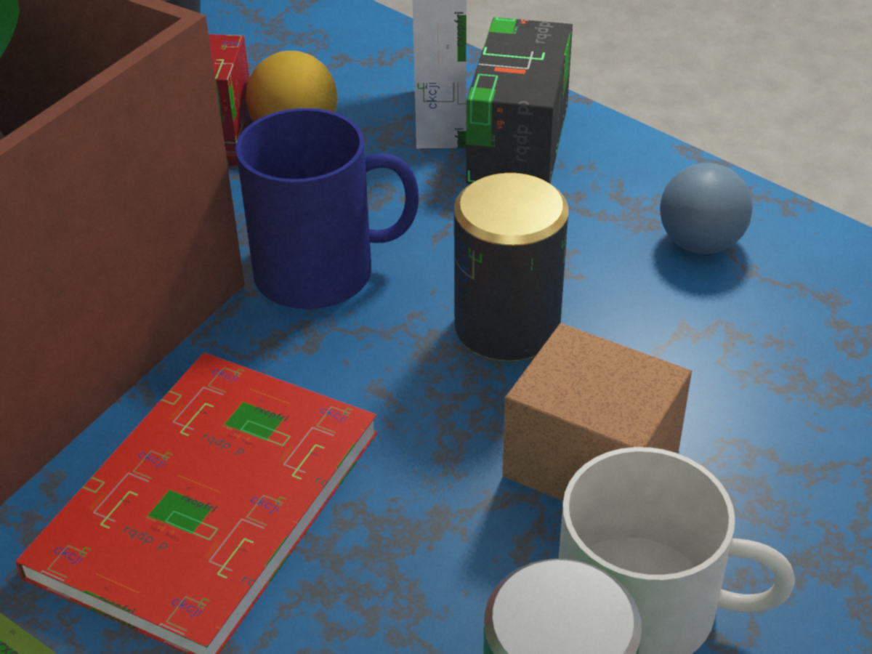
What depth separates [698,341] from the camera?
0.92 meters

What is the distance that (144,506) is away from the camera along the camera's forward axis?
2.617 ft

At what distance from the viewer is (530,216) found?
2.789 ft

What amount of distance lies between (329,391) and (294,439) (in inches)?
2.52

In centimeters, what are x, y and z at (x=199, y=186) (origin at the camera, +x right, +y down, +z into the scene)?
(-15.6, -9.3, 88.2)

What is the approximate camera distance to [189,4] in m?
1.13

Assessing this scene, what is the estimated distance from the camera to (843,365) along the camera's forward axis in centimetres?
90.4

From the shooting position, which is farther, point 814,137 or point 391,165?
point 814,137

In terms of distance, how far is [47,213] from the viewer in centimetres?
76.5

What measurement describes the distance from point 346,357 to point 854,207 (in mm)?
1626

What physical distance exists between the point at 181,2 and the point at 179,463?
18.56 inches

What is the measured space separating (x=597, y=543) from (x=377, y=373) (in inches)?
7.94

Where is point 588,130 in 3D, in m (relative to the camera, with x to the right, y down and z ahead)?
(0.128, -0.164, 1.113)

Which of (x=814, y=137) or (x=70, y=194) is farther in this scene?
(x=814, y=137)

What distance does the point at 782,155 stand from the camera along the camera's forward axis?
2435 mm

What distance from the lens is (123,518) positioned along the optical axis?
2.596 ft

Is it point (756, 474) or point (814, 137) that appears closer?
point (756, 474)
